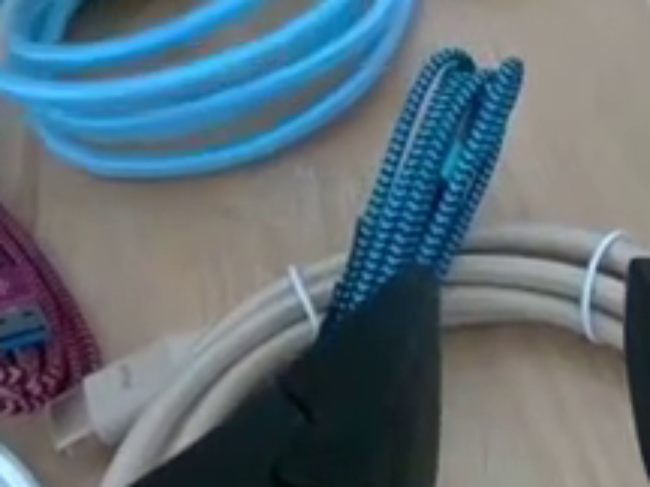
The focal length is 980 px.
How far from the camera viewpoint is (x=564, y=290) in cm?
20.6

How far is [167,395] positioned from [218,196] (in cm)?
8.0

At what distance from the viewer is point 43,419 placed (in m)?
0.244

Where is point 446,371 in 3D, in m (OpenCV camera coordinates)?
(0.028, 0.028, 0.222)

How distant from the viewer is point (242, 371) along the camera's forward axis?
214mm

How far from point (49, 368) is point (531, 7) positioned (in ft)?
0.544

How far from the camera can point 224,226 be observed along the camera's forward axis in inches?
10.50

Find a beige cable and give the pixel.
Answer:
(519, 293)

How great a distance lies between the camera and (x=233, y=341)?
217 mm

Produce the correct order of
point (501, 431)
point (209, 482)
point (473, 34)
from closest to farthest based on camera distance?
point (209, 482), point (501, 431), point (473, 34)

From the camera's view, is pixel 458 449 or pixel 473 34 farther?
pixel 473 34

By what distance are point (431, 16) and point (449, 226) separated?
10.3cm

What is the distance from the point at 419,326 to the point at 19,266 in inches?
7.64

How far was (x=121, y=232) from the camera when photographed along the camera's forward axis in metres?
0.276

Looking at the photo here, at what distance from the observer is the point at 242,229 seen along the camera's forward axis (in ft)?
0.868

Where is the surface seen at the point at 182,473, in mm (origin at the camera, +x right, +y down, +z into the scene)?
(-9, 14, 65)

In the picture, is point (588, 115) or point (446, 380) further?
point (588, 115)

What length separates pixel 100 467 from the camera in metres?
0.232

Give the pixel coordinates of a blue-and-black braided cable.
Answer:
(437, 157)
